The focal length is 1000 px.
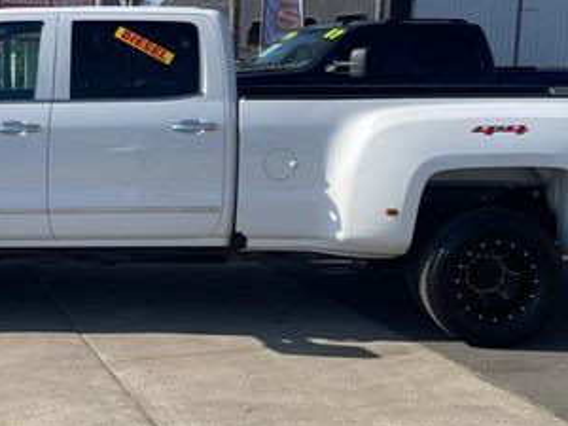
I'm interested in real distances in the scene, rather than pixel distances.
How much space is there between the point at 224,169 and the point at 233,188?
13 centimetres

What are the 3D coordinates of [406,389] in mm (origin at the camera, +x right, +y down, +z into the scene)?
(618, 899, 5319)

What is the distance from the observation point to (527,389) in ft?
17.8

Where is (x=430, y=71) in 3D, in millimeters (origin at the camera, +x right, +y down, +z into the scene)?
(1441, -1409, 10057)

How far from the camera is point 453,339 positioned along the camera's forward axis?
627cm

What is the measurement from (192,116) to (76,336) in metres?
1.48

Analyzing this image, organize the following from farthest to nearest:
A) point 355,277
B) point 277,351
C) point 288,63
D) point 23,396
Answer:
point 288,63, point 355,277, point 277,351, point 23,396

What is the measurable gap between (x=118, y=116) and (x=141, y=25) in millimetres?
619

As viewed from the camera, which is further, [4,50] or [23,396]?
[4,50]

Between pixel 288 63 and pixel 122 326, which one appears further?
pixel 288 63

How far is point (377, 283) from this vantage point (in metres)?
7.78

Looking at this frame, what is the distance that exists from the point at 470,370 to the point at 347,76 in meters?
4.42

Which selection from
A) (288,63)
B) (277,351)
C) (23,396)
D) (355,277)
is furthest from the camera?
(288,63)

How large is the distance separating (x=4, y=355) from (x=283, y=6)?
9.92 metres

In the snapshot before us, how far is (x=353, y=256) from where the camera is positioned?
20.1ft

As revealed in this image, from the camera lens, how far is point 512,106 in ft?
19.6

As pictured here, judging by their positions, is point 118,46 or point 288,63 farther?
point 288,63

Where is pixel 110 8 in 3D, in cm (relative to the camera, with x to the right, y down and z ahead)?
(-110, -130, 624)

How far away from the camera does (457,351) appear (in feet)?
20.0

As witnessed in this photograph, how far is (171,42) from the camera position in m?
6.06

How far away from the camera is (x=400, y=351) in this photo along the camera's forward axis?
600 centimetres

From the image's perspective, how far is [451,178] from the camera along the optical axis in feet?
19.7

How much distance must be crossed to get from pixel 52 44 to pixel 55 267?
2.26 meters
